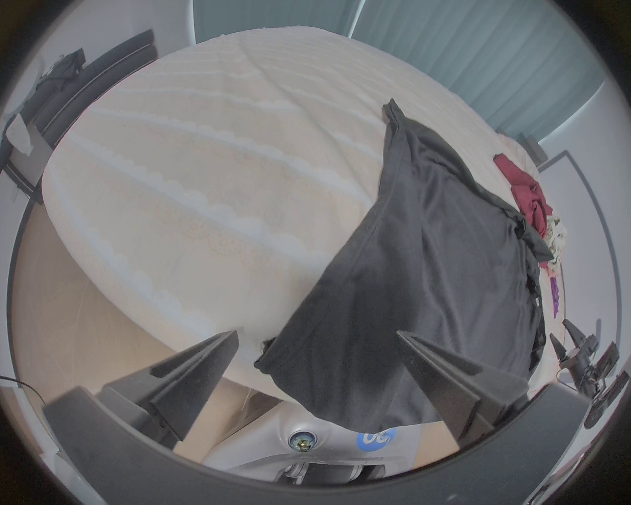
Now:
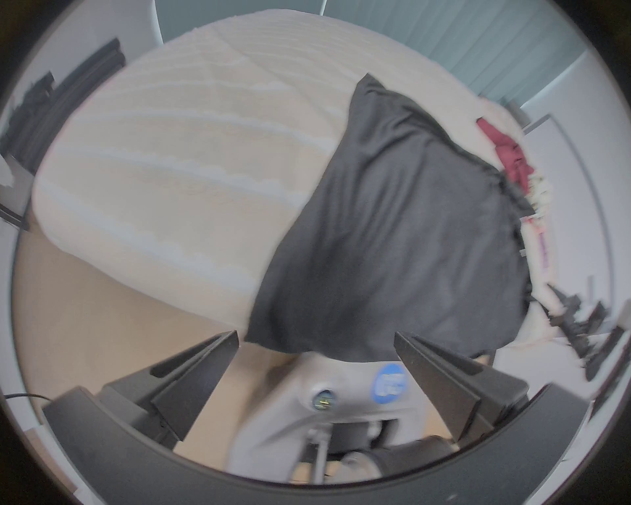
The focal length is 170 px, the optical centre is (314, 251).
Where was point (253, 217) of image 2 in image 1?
[230, 264]
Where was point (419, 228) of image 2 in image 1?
[428, 287]
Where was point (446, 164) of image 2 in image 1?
[465, 206]
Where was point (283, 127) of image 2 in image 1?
[281, 154]
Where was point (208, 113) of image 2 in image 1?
[206, 132]
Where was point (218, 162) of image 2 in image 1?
[203, 191]
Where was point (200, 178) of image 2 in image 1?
[182, 208]
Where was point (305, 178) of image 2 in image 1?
[298, 220]
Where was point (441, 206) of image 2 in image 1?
[456, 257]
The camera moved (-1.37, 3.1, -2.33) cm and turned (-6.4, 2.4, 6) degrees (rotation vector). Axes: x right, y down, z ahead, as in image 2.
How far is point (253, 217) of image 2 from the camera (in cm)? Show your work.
In image 1: (230, 264)
Lens distortion: small
Without the rotation = (230, 264) rotated by (6.4, -2.4, -6) degrees = (222, 254)
Shift in y = 254 - 217 = 37 px
Pixels from centre = 254 - 251 = 3 px
Depth = (focal length × move down - pixels from centre × move ahead) / shift = (170 × 3.1 - 3 × (-2.33)) / 37 = (527 - (-6.99)) / 37 = 533.99 / 37 = 14.4 cm
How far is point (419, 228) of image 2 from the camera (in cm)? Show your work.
In image 1: (428, 287)
Lens distortion: too large to triangulate
Estimated depth ≈ 16.3 cm
